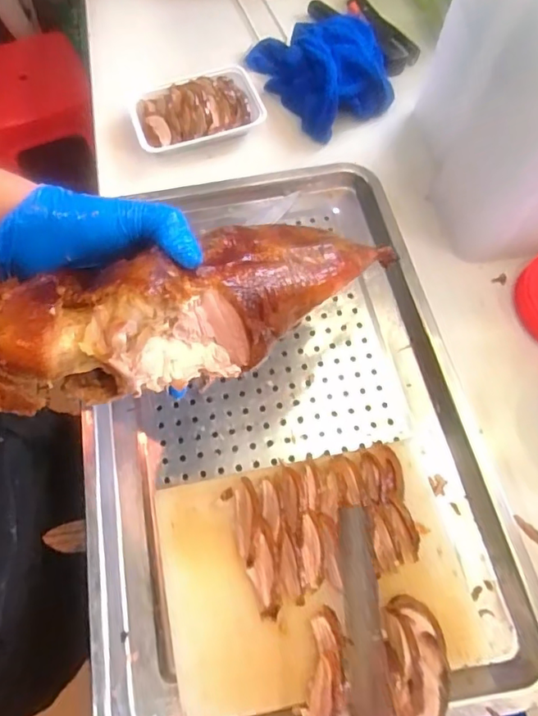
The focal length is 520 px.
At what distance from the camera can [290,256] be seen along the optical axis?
337mm

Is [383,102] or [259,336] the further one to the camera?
[383,102]

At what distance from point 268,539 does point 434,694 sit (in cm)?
14.4

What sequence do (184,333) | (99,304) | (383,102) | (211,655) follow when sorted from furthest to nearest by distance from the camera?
(383,102)
(211,655)
(184,333)
(99,304)

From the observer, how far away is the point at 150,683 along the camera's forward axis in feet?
1.42

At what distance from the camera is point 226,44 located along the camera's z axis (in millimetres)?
712

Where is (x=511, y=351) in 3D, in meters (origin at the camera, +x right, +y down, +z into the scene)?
(0.242, -0.014, 0.574)

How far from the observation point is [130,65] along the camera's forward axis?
28.64 inches

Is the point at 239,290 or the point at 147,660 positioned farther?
the point at 147,660

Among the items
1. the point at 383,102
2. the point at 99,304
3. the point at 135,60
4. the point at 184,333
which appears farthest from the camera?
the point at 135,60

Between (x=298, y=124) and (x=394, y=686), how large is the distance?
1.938 feet

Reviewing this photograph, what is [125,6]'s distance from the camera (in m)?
0.73

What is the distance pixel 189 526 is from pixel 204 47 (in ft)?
2.15

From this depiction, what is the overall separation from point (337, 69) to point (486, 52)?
7.17 inches

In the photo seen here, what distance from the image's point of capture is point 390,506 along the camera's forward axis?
462 millimetres

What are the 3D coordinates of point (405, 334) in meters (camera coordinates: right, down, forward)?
(0.128, -0.027, 0.527)

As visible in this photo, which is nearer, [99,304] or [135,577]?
[99,304]

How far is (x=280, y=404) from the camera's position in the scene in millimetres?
512

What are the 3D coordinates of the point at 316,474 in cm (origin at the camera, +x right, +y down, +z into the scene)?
(3.5, 9.2, 46.8)

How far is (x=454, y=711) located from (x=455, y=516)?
5.01 inches

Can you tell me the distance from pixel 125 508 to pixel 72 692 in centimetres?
87.8

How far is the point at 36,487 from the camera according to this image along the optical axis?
44.2cm

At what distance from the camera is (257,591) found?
44.2 centimetres
